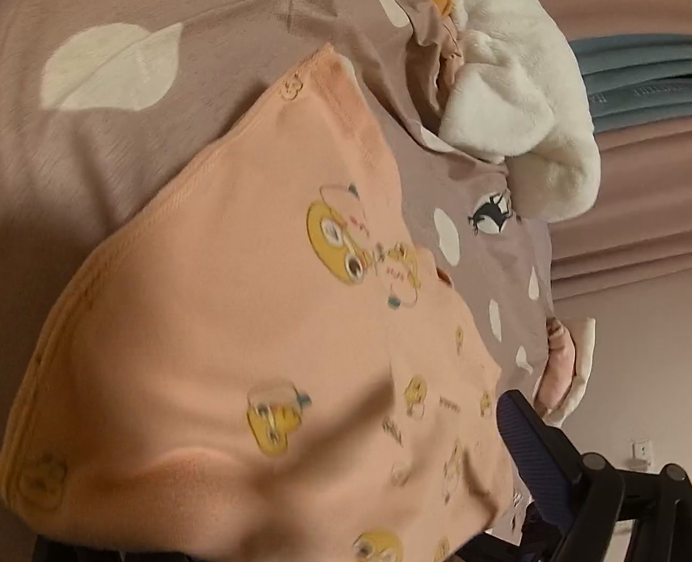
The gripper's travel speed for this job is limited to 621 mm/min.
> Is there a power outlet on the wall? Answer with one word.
Yes
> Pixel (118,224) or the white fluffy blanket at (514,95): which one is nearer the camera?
pixel (118,224)
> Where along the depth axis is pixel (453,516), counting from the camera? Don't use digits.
eighteen centimetres
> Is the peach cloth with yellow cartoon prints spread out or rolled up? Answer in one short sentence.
The peach cloth is spread out.
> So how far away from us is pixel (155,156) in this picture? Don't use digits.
ten centimetres
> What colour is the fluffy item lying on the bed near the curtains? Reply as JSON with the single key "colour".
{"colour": "white"}
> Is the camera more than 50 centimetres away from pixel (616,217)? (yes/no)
yes
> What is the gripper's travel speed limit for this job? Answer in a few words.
621 mm/min
